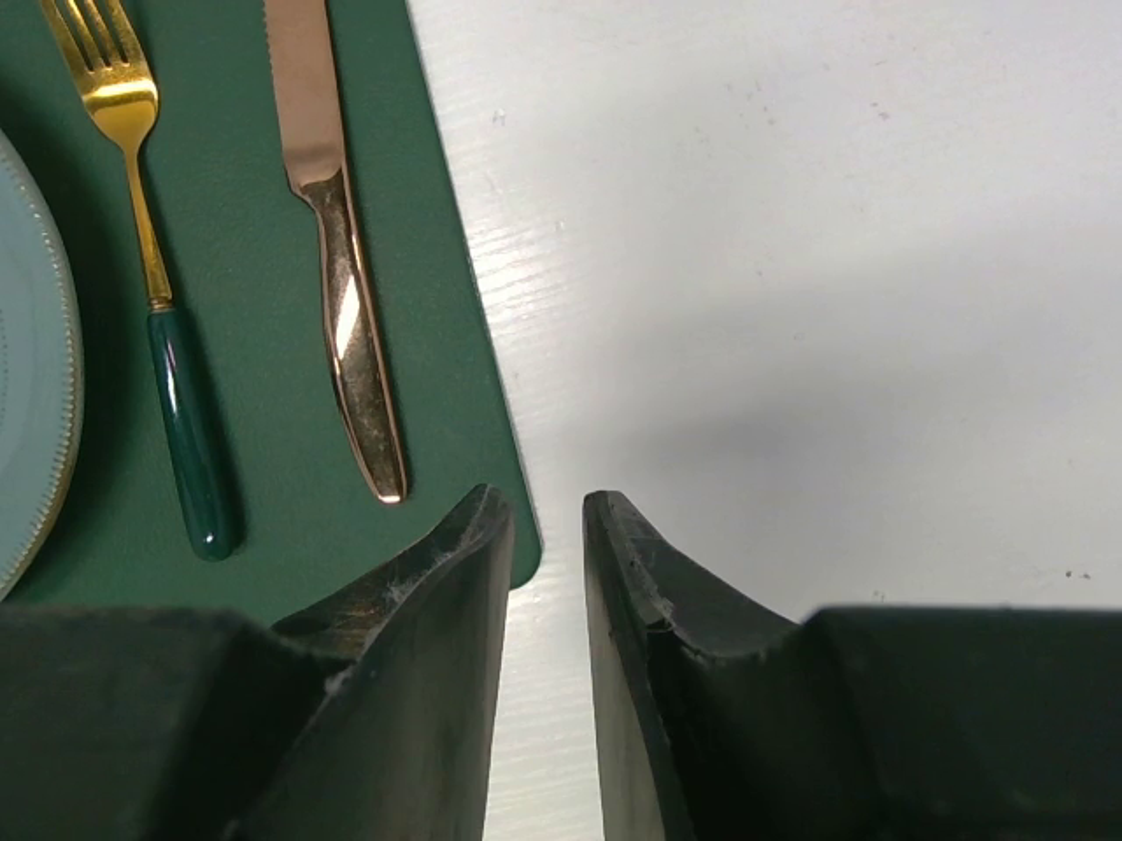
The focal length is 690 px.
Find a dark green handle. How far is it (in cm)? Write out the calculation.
Position in the image: (204, 489)
Edges: (169, 309), (218, 557)
Size in pixels = sqrt((218 - 169)^2 + (557 - 309)^2) = 253 px
Real size: about 8.0 cm
Distance from the camera = focal length * real size / size in pixels = 690 * 8.0 / 253 = 21.8 cm
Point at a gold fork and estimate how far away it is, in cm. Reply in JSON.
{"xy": [111, 70], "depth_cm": 20.6}
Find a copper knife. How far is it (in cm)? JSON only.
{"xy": [298, 27], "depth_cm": 20.3}
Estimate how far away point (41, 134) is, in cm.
21.3
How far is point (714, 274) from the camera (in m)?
0.214
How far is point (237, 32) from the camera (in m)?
0.208
